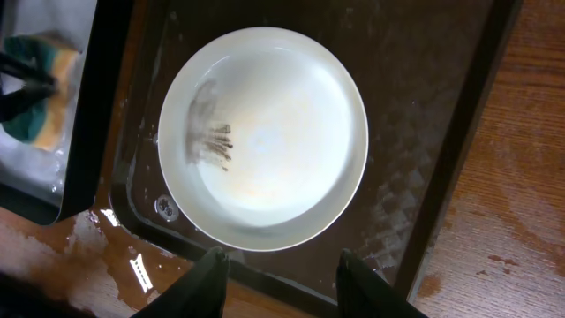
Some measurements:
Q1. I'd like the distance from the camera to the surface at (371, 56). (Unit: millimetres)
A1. 234 mm.

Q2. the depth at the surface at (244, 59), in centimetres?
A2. 26.0 cm.

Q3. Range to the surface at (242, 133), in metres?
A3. 0.267 m.

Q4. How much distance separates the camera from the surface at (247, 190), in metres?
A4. 0.267 m.

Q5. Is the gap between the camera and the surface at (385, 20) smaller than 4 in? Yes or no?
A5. No.

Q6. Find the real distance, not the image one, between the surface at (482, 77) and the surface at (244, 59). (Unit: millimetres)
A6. 192 mm.

